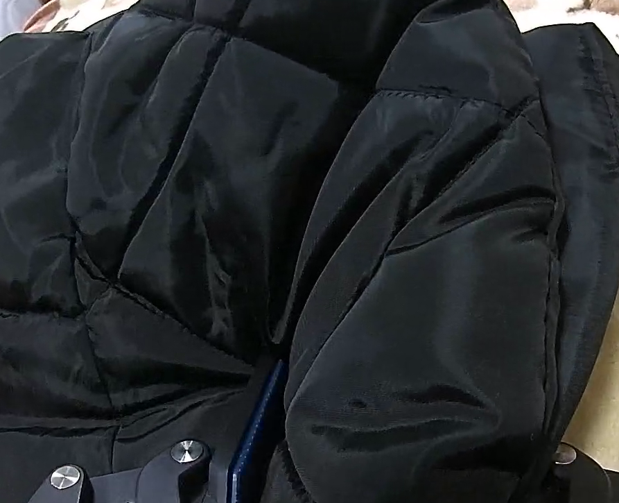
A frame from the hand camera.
1. How far into the scene is pixel (161, 404), counting from the camera in cm? No need to be exact. Don't use digits.
fourteen centimetres
2. From the camera's viewpoint, is pixel (500, 472) closer in than pixel (44, 155)? (Y/N)
Y
3. I want to know how far pixel (589, 482) is from the camera. [cm] No need to be exact. Don't use digits.
six centimetres
4. Distance, pixel (552, 501) to pixel (161, 404) in cm? No need to be exact. Don't use digits.
thirteen centimetres
5. From the camera, how far is pixel (552, 501) in cm? No need to be exact. Don't use digits.
six centimetres
6. For pixel (373, 320) and pixel (397, 454), which is farther from the camera?
pixel (373, 320)
